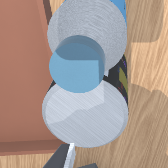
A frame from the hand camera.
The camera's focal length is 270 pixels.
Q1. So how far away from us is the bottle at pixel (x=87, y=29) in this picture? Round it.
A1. The bottle at pixel (x=87, y=29) sits about 0.16 meters away.

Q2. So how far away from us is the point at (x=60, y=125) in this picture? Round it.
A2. The point at (x=60, y=125) sits about 0.24 meters away.

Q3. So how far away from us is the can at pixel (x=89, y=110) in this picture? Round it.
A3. The can at pixel (x=89, y=110) sits about 0.23 meters away.

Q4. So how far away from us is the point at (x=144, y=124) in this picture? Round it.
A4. The point at (x=144, y=124) sits about 0.36 meters away.

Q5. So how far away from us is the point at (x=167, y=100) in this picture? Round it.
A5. The point at (x=167, y=100) sits about 0.34 meters away.

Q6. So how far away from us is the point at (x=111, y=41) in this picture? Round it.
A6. The point at (x=111, y=41) sits about 0.17 meters away.

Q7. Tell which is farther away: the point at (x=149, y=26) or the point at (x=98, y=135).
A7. My answer is the point at (x=149, y=26).

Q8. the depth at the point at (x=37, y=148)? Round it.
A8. The point at (x=37, y=148) sits about 0.37 meters away.

